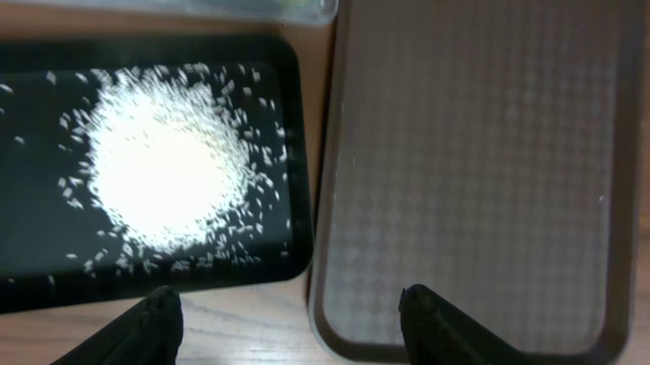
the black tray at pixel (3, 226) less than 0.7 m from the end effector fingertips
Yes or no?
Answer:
Yes.
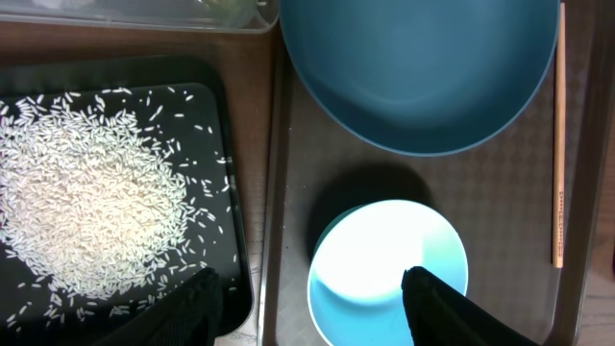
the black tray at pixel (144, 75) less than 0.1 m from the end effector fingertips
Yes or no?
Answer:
No.
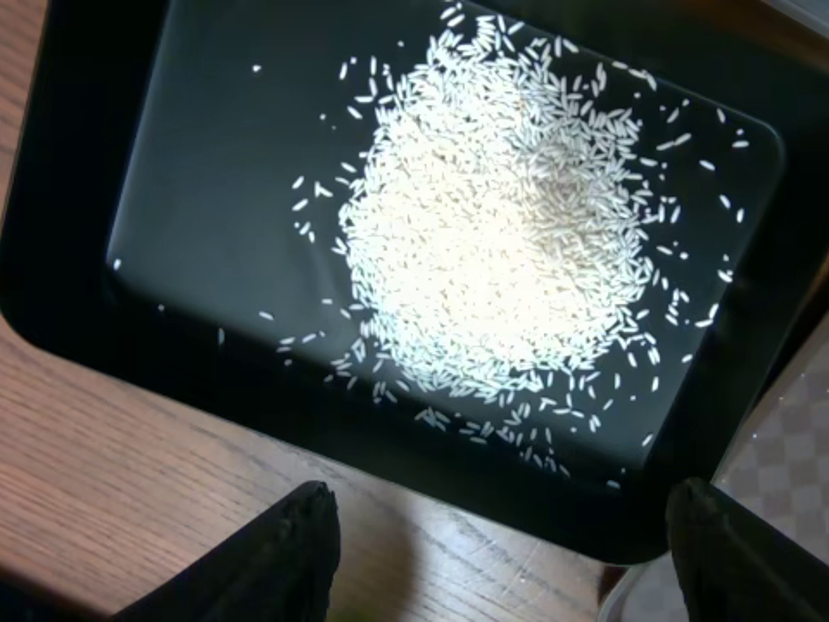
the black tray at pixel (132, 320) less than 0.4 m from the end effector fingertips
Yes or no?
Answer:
Yes.
